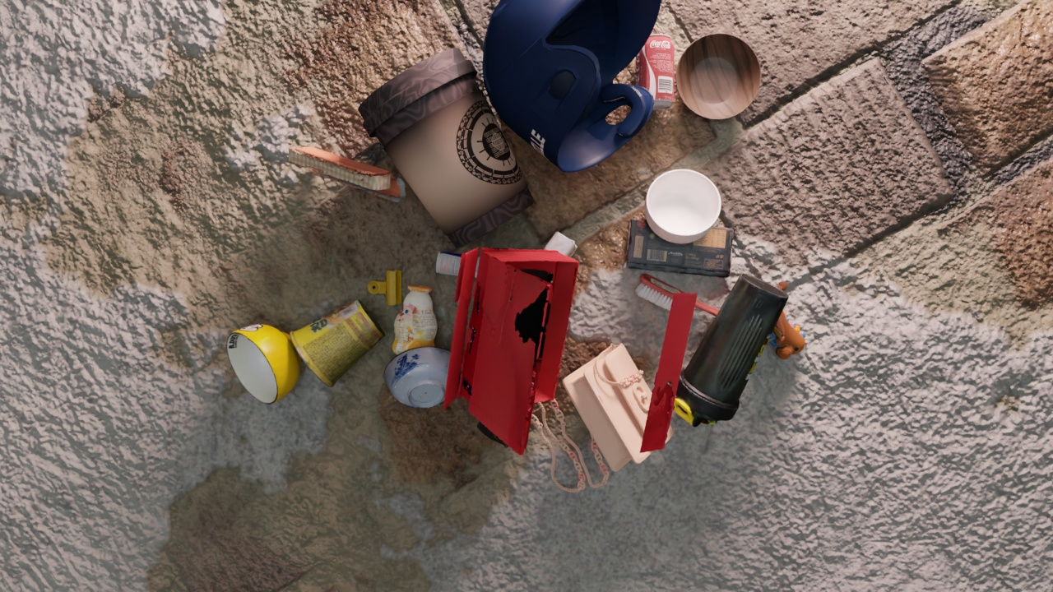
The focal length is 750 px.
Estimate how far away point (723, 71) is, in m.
1.057
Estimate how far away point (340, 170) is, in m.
1.016
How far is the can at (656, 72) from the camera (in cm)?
106.5
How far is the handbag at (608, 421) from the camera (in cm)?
111.8
